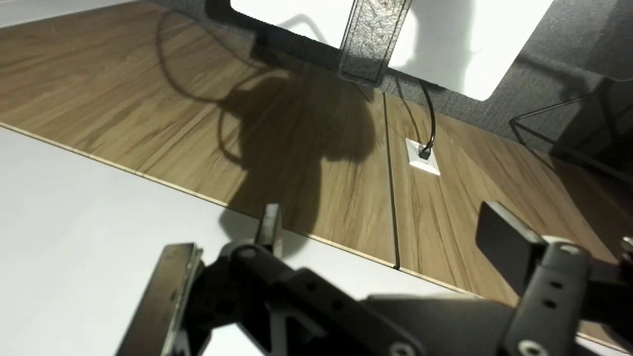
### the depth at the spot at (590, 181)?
118.4 cm

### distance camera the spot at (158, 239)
49.0 cm

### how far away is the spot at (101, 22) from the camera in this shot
106.7 cm

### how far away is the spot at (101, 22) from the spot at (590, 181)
159.7 cm

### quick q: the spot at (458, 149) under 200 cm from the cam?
Yep

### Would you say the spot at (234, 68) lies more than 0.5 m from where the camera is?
Yep

